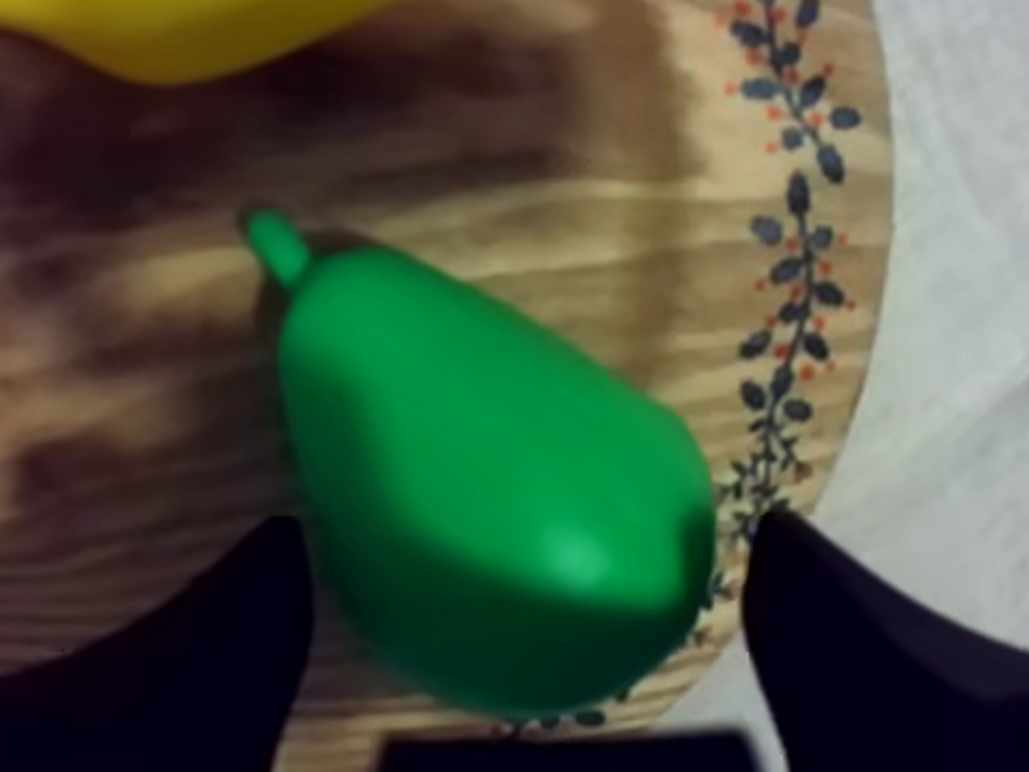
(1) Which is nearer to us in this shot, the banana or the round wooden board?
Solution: the banana
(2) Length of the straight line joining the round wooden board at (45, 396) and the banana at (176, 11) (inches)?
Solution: About 3.2 inches apart.
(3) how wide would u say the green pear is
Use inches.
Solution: I'd say 2.9 inches.
